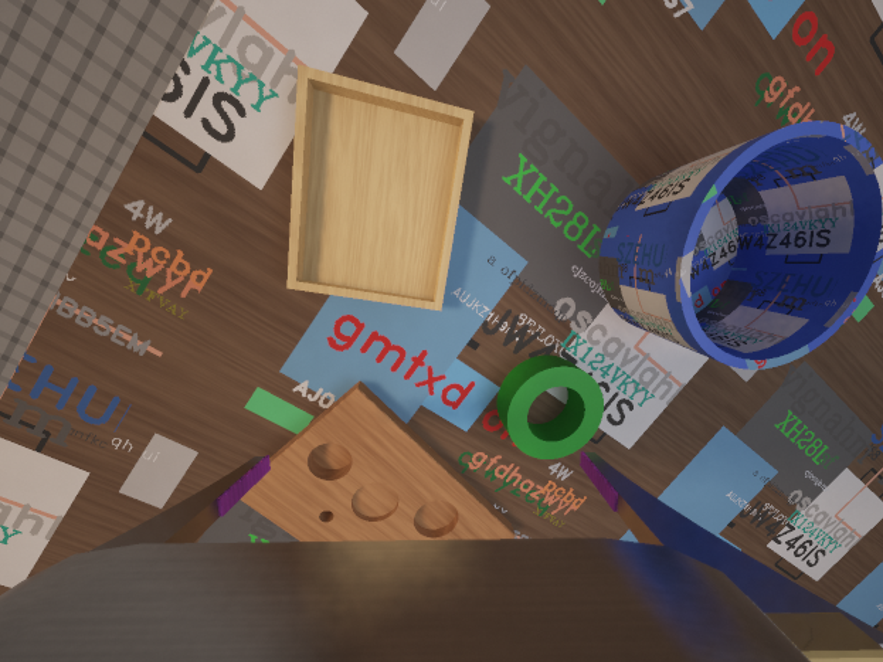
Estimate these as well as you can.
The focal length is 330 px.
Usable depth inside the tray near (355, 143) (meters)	0.009 m
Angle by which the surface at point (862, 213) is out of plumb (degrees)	3°
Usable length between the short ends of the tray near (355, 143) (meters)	0.076 m
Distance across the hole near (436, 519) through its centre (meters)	0.026 m
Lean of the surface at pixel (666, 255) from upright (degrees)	3°
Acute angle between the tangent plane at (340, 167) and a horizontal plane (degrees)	0°
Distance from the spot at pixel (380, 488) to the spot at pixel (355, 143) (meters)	0.171 m
